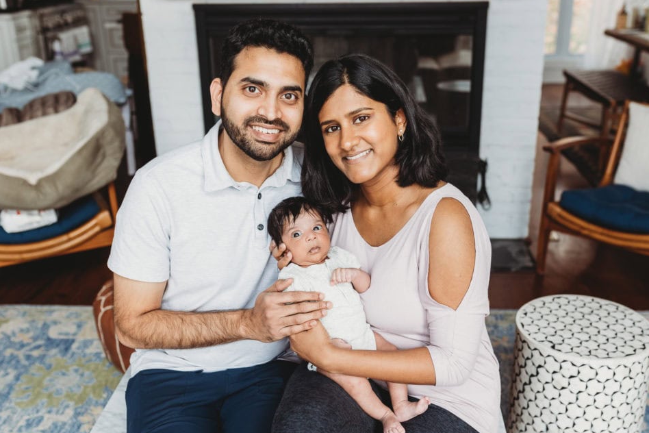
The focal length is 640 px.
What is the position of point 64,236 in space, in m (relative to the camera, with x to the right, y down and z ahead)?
(-1.16, 0.09, 2.86)

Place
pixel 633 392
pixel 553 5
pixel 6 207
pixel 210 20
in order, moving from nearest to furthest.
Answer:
1. pixel 633 392
2. pixel 6 207
3. pixel 210 20
4. pixel 553 5

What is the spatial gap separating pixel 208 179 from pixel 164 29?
196 centimetres

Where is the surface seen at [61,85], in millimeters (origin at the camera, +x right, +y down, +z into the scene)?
(-1740, -866, 4228)

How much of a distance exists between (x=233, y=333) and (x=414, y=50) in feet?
7.35

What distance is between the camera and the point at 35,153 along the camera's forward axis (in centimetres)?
309

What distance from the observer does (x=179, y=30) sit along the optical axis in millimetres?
3282

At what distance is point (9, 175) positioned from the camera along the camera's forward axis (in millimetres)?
2648

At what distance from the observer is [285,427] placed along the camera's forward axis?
1359 millimetres

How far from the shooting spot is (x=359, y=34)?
3270 millimetres

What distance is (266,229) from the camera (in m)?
1.67

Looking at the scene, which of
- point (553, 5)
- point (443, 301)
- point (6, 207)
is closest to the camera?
point (443, 301)

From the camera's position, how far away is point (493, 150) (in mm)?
3420

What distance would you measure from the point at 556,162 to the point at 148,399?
2.33 meters

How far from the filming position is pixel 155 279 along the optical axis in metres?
1.59

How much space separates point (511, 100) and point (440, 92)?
367mm

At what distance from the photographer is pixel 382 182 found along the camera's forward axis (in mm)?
1601

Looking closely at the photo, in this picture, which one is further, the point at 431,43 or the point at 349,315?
the point at 431,43

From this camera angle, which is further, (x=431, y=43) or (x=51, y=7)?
(x=51, y=7)

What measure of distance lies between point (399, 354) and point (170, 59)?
242 cm

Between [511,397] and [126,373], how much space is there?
113cm

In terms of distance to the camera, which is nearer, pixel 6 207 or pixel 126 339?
pixel 126 339

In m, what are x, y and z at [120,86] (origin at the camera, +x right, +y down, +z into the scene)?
(-1.40, -0.89, 4.40)
